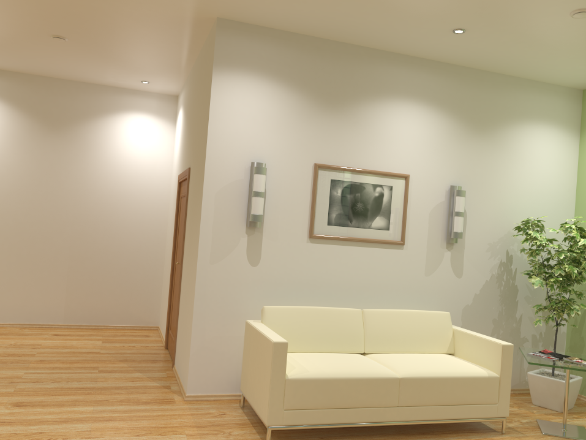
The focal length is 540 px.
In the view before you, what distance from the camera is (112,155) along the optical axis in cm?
755

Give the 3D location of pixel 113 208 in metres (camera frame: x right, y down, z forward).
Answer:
(-2.49, -0.17, 7.55)

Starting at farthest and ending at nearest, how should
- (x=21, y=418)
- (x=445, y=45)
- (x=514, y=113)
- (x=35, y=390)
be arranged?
(x=514, y=113) > (x=445, y=45) > (x=35, y=390) > (x=21, y=418)

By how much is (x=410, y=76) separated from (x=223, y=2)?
6.51 ft

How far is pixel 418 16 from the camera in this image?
442 cm

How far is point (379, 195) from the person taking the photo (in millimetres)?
5260

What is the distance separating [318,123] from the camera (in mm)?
5068

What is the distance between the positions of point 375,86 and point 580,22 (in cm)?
178

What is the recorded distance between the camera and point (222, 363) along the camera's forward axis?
4.79 metres

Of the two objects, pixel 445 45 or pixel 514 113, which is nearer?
pixel 445 45

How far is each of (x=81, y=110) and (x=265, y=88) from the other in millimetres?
3654

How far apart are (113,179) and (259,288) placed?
11.9 feet

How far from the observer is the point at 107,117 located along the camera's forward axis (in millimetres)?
7522

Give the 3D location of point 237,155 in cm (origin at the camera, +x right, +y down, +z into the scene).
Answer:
(-49, -57, 483)

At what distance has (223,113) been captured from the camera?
4793 millimetres

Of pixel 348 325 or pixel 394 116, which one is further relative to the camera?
pixel 394 116

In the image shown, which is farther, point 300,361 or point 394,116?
point 394,116

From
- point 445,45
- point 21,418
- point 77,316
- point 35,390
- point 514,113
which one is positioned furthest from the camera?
point 77,316

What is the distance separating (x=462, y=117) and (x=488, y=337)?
224cm

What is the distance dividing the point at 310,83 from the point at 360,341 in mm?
2387

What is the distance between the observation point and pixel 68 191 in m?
7.37

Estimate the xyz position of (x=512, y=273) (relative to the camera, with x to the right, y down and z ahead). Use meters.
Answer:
(2.33, 0.56, 5.74)

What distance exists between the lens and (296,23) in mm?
4781
